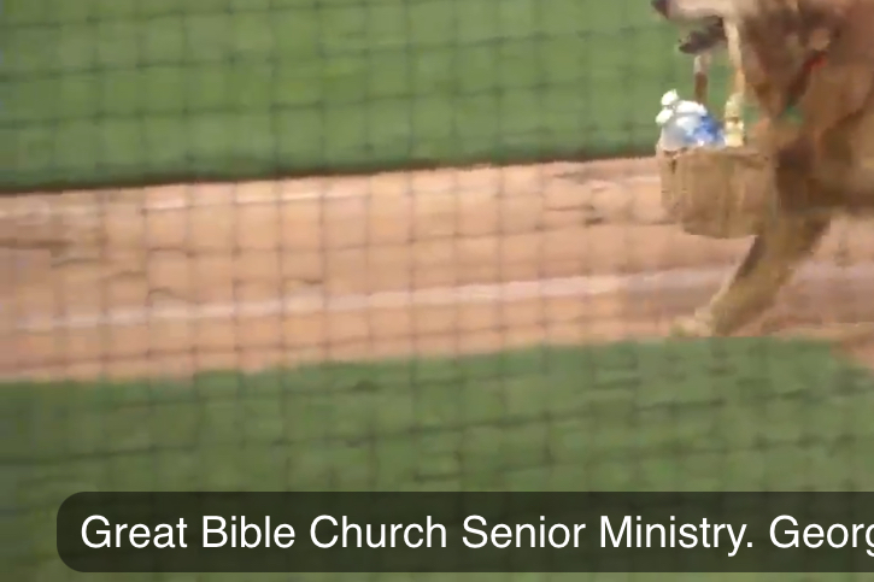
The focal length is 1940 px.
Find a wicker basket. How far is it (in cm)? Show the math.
Pixel: (716, 178)
Edges: (714, 236), (737, 74)
Size in the image = √((737 − 714)² + (236 − 74)²) = 164 px
Actual size ≈ 28.0 cm
Depth = focal length × actual size / size in the image = 1940 × 28.0 / 164 = 331.2 cm
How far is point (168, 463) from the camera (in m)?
3.141
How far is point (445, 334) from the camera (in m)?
3.285
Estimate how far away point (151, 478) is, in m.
3.131
